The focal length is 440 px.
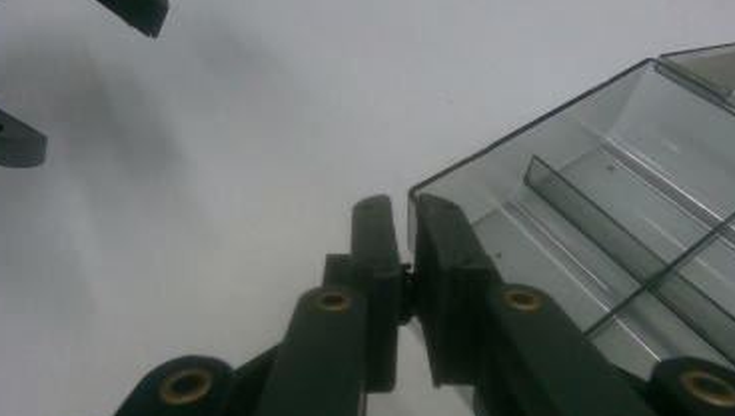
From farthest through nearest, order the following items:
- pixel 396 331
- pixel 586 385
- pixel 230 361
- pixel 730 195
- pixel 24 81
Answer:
pixel 24 81 → pixel 730 195 → pixel 230 361 → pixel 396 331 → pixel 586 385

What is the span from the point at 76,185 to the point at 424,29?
0.211 meters

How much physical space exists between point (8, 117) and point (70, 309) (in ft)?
0.249

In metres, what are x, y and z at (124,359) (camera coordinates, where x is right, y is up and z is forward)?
(-0.088, -0.055, 0.156)

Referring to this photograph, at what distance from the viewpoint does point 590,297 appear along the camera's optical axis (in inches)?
6.39

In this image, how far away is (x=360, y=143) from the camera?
214 mm

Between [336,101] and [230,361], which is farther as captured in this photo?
[336,101]

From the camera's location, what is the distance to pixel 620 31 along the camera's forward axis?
0.861ft

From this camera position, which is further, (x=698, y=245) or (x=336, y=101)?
(x=336, y=101)

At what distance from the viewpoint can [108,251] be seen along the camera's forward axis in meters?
0.183

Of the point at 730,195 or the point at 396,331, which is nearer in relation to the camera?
the point at 396,331

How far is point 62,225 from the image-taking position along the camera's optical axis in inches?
7.52

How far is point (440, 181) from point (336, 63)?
0.462ft

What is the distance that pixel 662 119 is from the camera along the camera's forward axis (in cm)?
19.4

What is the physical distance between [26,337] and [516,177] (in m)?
0.199

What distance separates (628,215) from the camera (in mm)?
184

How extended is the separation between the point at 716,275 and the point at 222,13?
304 mm

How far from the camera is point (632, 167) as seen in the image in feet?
0.647

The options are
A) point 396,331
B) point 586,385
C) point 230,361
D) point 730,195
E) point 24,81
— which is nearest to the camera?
point 586,385

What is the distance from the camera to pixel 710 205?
0.602 feet

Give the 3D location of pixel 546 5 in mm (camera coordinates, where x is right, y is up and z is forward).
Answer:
(117, 133, 281)

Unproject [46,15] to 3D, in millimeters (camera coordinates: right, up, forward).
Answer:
(-220, 132, 292)

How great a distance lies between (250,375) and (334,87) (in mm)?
199
